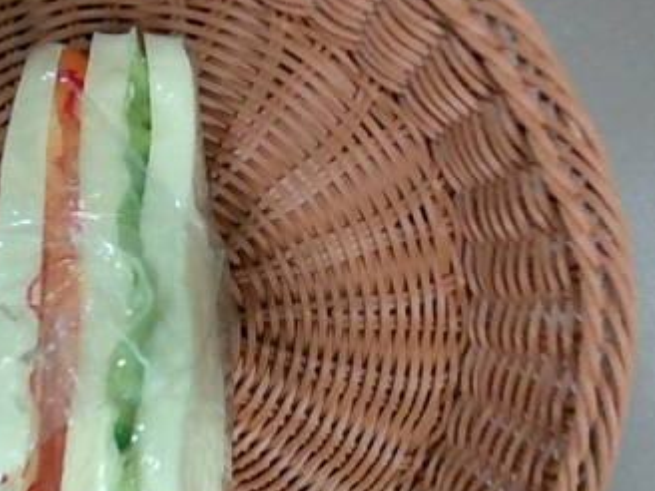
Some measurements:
A straight line from the sandwich at (90, 346) to the basket at (444, 244) would be 12 cm long.
From the lens, the basket at (444, 244) is about 25 cm away.
Relative to the camera, the sandwich at (90, 346) sits at a depth of 17 cm.
Between pixel (152, 222) and pixel (564, 348), the one lying at greater depth is pixel (564, 348).
